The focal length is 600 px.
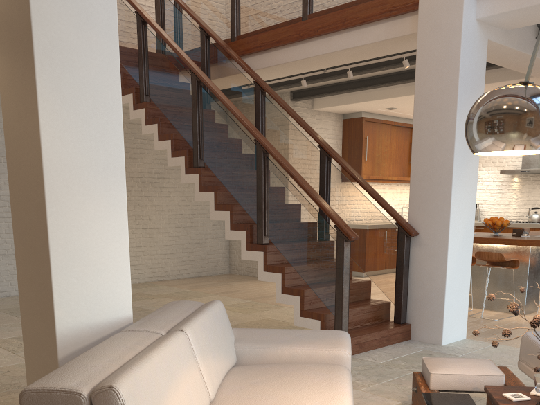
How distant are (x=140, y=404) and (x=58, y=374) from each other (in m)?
0.32

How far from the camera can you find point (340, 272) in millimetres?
5181

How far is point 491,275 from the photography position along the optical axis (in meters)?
7.43

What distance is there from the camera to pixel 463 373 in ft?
10.6

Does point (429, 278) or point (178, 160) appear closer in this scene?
point (429, 278)

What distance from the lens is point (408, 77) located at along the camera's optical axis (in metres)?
8.68

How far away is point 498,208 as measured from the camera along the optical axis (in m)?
12.5

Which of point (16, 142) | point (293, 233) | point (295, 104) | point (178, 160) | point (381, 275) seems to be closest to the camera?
point (16, 142)

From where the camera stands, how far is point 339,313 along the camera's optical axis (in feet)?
17.0

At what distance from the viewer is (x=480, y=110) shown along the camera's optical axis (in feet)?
6.84

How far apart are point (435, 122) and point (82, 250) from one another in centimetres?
368

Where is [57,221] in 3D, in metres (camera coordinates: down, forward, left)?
(0.09, 3.02, 1.04)

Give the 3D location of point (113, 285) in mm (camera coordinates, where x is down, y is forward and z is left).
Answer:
(438, 3214, 837)

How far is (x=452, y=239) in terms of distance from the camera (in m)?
5.58

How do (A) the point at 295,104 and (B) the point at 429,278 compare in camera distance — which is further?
(A) the point at 295,104

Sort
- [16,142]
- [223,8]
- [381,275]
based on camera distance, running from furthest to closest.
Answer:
[223,8], [381,275], [16,142]

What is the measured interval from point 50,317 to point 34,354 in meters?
0.35

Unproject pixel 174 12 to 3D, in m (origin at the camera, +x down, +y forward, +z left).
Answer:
(-2.38, 8.47, 1.23)

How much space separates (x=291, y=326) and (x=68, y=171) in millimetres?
3888

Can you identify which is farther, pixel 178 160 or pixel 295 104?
pixel 295 104

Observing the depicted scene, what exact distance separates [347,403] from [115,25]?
7.20ft

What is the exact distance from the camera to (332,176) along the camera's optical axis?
6.49 metres

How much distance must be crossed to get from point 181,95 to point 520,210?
26.2ft
